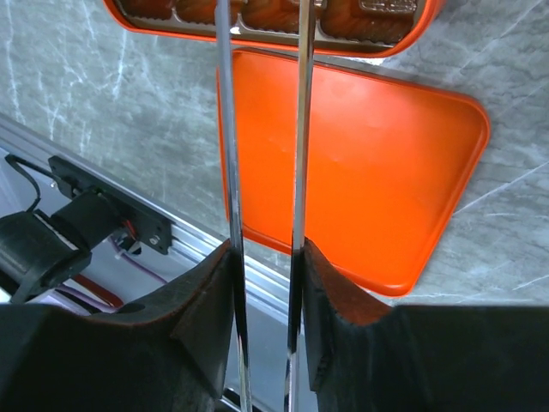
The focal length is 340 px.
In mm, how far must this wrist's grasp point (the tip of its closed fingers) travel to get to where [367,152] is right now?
124

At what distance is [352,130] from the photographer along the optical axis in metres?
0.234

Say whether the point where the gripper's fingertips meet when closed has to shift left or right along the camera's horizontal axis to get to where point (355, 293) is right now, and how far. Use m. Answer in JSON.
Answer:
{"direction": "right", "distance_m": 0.024}

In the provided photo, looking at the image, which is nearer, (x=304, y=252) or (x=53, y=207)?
(x=304, y=252)

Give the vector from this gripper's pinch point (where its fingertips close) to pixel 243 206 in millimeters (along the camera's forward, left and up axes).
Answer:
(187, 32, 16)

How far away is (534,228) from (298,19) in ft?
0.646

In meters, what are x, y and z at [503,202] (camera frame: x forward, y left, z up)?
(0.216, -0.144, 0.001)

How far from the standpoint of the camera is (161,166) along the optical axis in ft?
1.185

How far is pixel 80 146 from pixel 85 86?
0.101 m

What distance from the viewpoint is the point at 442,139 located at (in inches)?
8.20

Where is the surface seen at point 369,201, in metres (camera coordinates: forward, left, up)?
(0.262, -0.069, 0.002)

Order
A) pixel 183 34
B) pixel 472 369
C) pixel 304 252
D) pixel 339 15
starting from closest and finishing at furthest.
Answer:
pixel 472 369 → pixel 304 252 → pixel 339 15 → pixel 183 34

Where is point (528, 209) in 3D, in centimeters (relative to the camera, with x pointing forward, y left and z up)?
(21.1, -15.7, -0.4)

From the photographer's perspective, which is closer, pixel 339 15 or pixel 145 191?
pixel 339 15

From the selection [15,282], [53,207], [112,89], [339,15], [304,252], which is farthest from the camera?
[53,207]

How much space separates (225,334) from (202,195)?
255 mm

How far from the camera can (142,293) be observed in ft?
1.947

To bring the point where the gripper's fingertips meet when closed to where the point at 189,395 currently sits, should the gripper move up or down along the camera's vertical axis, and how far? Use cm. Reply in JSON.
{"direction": "down", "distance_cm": 2.6}

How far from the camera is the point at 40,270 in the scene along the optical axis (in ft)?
1.120

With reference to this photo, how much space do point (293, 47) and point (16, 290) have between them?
0.376 meters

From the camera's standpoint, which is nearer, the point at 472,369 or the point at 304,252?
the point at 472,369

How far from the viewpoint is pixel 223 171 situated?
0.321 metres

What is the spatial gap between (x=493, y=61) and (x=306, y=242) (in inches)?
5.55

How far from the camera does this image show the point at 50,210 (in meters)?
0.560

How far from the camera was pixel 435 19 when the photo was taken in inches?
6.93

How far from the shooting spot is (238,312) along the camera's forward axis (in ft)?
0.424

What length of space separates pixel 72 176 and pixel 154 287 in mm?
214
